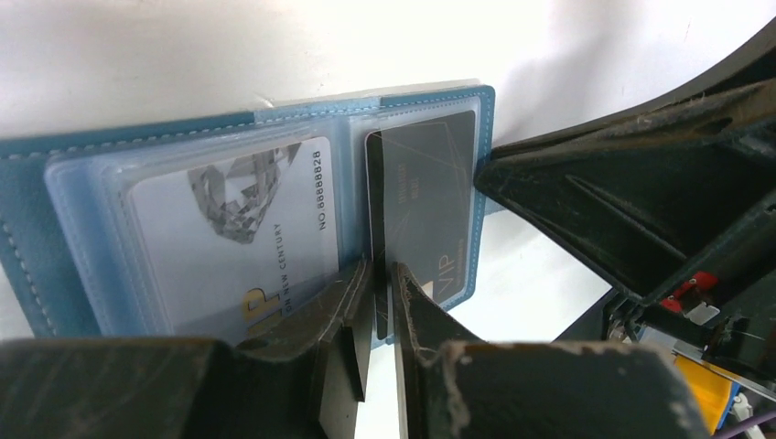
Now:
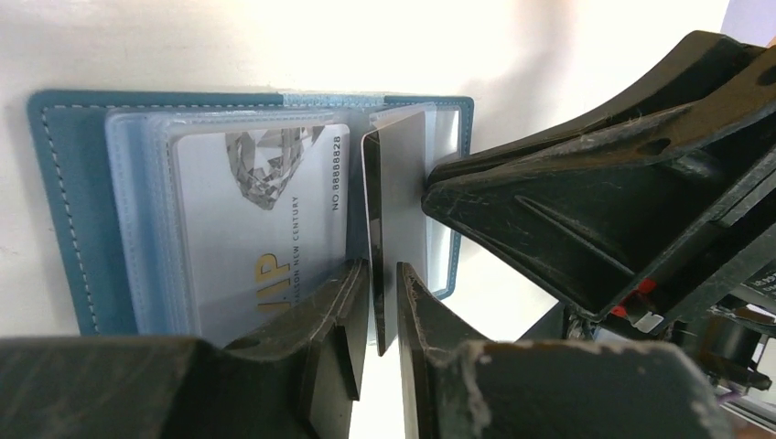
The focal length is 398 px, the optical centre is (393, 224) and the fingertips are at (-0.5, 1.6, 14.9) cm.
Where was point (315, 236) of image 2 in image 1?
[303, 258]
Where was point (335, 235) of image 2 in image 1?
[325, 254]
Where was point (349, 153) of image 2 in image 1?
[335, 164]
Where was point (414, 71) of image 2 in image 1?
[418, 65]
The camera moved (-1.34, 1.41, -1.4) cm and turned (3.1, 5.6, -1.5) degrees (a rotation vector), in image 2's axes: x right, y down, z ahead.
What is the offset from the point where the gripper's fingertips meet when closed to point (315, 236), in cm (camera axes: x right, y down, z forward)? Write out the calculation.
Match in image 1: (303, 258)
Lens distortion: small
Without the rotation = (303, 258) rotated by (-3.1, -5.6, 1.5) degrees = (259, 278)
Disparity in x = 259 − 315 = -56 px
Pixels from centre = 259 − 393 = -134 px
Depth = (focal length × move right − pixels from centre × move ahead) ÷ disparity = (398 × (-1.34) − (-134) × (-1.4)) ÷ (-56) = (-533.32 − 187.6) ÷ (-56) = -720.92 ÷ (-56) = 12.9 cm
Right of the camera = (x − centre x) × depth ÷ focal length = (315 − 393) × 12.9 ÷ 398 = -2.5 cm
Down from the camera = (y − centre y) × depth ÷ focal length = (236 − 224) × 12.9 ÷ 398 = 0.4 cm
Offset = (right, down, depth) − fingertips = (-2.5, 0.4, 12.9) − (-0.5, 1.6, 14.9) = (-2.0, -1.2, -2.0) cm
If I closed now, would that point be between the fingertips? no
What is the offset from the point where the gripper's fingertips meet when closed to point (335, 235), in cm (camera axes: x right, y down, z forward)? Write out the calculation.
Match in image 1: (325, 254)
Lens distortion: small
Without the rotation = (325, 254) rotated by (-3.1, -5.6, 1.5) degrees = (283, 274)
Disparity in x = 283 − 335 = -52 px
Pixels from centre = 283 − 393 = -110 px
Depth = (focal length × move right − pixels from centre × move ahead) ÷ disparity = (398 × (-1.34) − (-110) × (-1.4)) ÷ (-52) = (-533.32 − 154) ÷ (-52) = -687.32 ÷ (-52) = 13.2 cm
Right of the camera = (x − centre x) × depth ÷ focal length = (335 − 393) × 13.2 ÷ 398 = -1.9 cm
Down from the camera = (y − centre y) × depth ÷ focal length = (235 − 224) × 13.2 ÷ 398 = 0.4 cm
Offset = (right, down, depth) − fingertips = (-1.9, 0.4, 13.2) − (-0.5, 1.6, 14.9) = (-1.4, -1.2, -1.7) cm
If I closed now, would that point be between the fingertips? no
